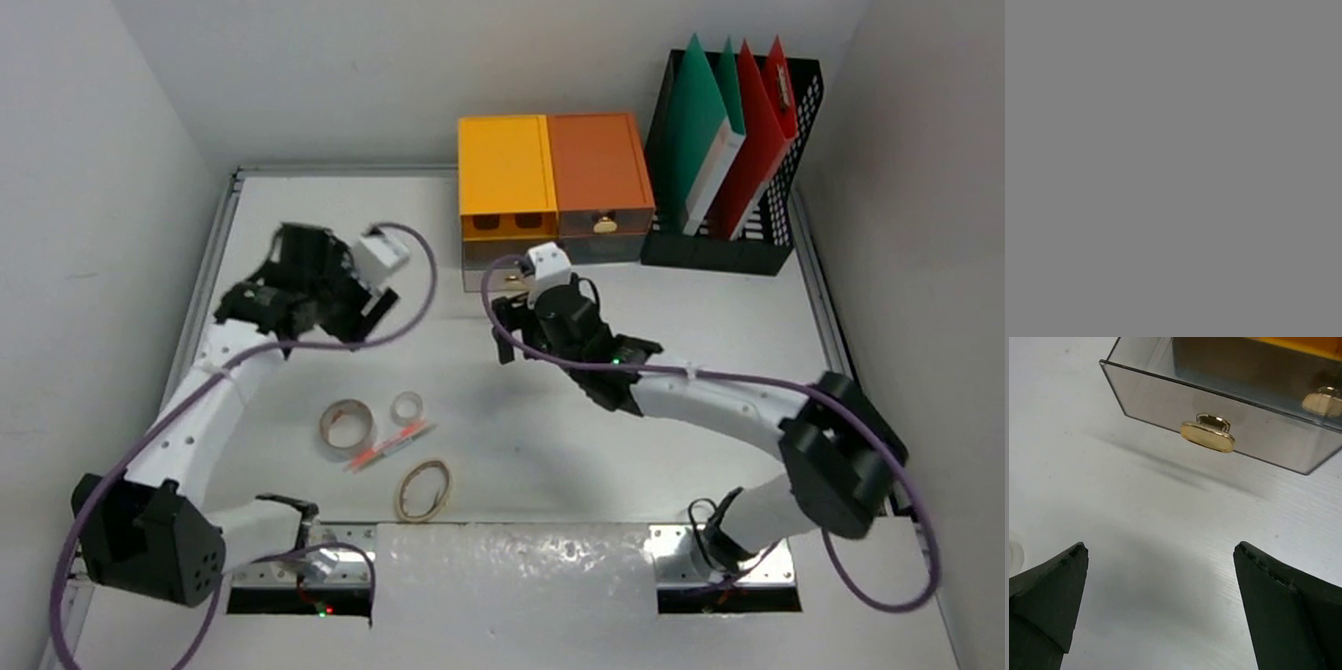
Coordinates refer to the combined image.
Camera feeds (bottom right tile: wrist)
Question: Find the distance between the spot at <1196, 433> and the camera.
A: 28 in B: 14 in C: 4 in D: 7 in
Answer: D

Question: Hey, which is nearer the camera, the spot at <1116, 514> or the gold knob seen at <1207, 432>?
A: the spot at <1116, 514> B: the gold knob seen at <1207, 432>
Answer: B

Question: Next, the distance between the spot at <1197, 604> and the gold knob seen at <1207, 432>.
A: 11 in B: 26 in C: 17 in D: 7 in
Answer: D

Question: depth check: the spot at <1306, 369> vs the spot at <1021, 470>, which is farther
A: the spot at <1021, 470> B: the spot at <1306, 369>
Answer: A

